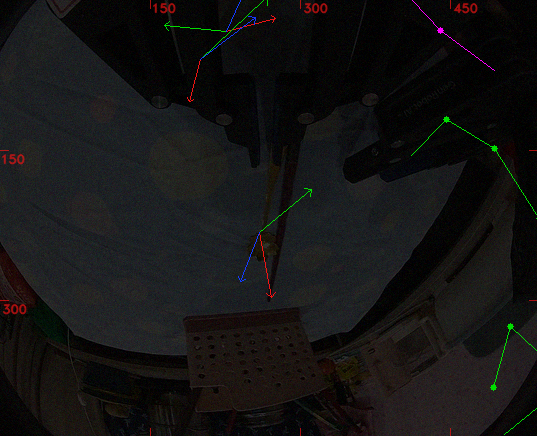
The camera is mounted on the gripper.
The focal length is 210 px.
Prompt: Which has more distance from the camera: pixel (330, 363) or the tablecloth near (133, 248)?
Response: pixel (330, 363)

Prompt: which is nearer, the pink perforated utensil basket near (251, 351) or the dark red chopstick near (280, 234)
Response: the dark red chopstick

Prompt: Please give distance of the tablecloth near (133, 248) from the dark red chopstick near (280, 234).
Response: 13.4 cm

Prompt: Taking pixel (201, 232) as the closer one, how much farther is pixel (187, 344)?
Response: 6.5 cm

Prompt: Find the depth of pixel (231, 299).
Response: 24.2 cm

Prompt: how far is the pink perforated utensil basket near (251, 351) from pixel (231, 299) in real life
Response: 8.4 cm

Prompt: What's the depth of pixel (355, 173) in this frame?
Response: 12.6 cm

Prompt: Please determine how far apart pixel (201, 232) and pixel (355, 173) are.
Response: 12.5 cm

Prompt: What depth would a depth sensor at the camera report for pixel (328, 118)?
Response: 12.9 cm

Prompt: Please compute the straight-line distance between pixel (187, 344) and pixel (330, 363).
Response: 72.1 cm

